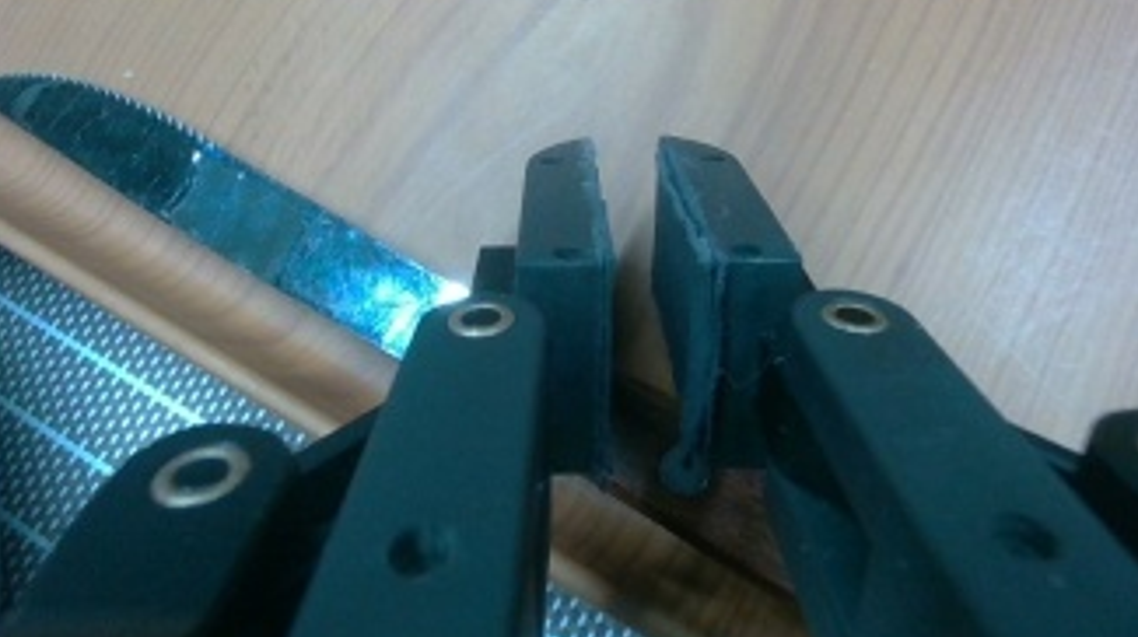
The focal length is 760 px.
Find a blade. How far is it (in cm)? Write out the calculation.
Location: (309, 253)
Endpoints: (191, 235), (235, 159)
Apparent size = √((235 − 191)² + (235 − 159)²) = 88 px
Real size ≈ 1.4 cm
Distance = focal length × real size ÷ apparent size = 760 × 1.4 ÷ 88 = 12.1 cm
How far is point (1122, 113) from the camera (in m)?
0.109
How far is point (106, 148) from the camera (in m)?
0.129
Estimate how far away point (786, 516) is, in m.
0.078
